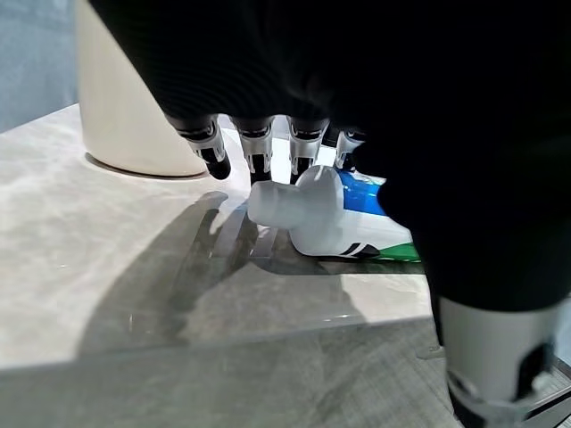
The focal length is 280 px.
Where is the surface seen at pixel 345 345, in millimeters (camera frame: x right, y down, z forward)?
(23, 50, 119)

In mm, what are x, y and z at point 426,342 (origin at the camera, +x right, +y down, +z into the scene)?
(69, 58, 142)

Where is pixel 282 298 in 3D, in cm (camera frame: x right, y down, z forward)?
(-0.4, 2.9, 12.0)

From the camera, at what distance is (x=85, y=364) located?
78 millimetres

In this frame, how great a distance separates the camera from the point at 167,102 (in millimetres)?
82

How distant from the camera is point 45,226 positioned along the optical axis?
0.126m

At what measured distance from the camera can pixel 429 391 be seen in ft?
0.548

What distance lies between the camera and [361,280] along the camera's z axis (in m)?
0.147

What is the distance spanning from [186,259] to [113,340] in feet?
0.154

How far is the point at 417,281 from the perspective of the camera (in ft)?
0.528

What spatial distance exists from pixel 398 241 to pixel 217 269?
10.1 centimetres

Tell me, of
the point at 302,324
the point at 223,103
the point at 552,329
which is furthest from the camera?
the point at 302,324

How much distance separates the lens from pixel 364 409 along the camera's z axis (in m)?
0.150

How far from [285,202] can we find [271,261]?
3.1 cm

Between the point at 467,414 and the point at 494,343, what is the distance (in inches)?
1.27

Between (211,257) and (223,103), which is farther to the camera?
(211,257)

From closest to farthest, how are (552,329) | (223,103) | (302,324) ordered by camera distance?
(552,329) → (223,103) → (302,324)

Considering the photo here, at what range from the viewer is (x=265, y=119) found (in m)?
0.118

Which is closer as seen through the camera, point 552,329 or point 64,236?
point 552,329

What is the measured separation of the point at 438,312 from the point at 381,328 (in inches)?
2.10

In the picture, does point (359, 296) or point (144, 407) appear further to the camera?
point (359, 296)

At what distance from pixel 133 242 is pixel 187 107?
0.075m

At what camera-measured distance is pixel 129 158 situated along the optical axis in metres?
0.204
